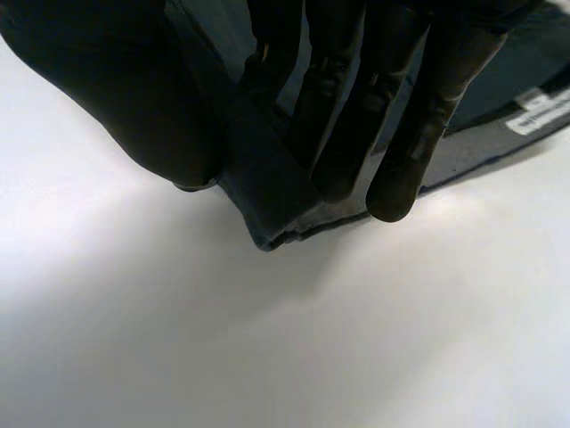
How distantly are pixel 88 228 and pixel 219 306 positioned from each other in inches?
2.83

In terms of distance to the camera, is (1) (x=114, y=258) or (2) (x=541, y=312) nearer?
(1) (x=114, y=258)

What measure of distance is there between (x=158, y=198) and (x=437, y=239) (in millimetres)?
176

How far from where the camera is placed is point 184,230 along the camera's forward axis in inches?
6.94

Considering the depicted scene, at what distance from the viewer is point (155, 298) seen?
16.2 centimetres

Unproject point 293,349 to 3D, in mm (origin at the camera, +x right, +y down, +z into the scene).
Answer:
(6, 67, 169)

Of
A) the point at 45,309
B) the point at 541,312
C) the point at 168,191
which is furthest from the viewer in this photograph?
the point at 541,312

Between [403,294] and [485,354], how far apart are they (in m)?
0.062

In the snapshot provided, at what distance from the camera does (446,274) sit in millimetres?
221

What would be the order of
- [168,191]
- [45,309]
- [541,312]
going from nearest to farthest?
1. [45,309]
2. [168,191]
3. [541,312]

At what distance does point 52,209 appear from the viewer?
0.538ft

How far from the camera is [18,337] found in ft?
0.471

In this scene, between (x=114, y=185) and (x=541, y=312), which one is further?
(x=541, y=312)

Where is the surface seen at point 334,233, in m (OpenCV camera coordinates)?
(0.030, 0.013, 0.204)

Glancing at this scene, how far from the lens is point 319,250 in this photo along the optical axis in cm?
19.6

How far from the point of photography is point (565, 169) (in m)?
0.330

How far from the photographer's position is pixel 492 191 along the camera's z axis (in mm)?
274

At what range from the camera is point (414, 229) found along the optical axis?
0.747 ft

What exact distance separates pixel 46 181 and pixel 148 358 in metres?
0.097

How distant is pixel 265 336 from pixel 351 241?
74 millimetres

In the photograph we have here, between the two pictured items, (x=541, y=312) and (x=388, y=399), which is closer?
(x=388, y=399)

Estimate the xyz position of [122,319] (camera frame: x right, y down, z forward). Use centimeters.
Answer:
(-7.1, 4.8, 15.5)
